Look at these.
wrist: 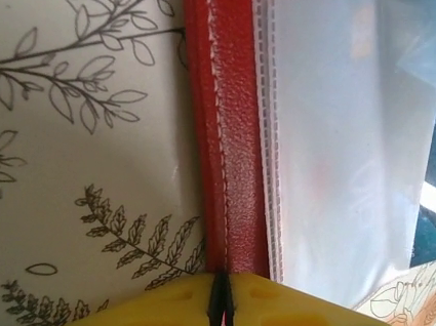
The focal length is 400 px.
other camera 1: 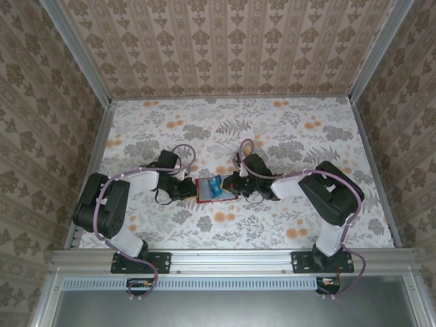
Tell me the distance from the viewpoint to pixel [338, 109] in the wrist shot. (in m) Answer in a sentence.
In camera coordinates, pixel [338, 109] in the wrist shot has a depth of 0.087 m.
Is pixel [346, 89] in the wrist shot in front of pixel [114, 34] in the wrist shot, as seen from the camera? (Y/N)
N
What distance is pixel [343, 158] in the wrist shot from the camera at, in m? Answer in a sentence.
The distance between the lens and pixel [343, 158] in the wrist shot is 0.094 m.
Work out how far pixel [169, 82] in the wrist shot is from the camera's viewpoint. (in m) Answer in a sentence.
The camera depth at pixel [169, 82] in the wrist shot is 0.070 m.
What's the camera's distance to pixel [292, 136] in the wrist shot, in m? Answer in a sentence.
The range from the camera to pixel [292, 136] in the wrist shot is 0.083 m.
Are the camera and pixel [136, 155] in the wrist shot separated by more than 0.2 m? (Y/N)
N
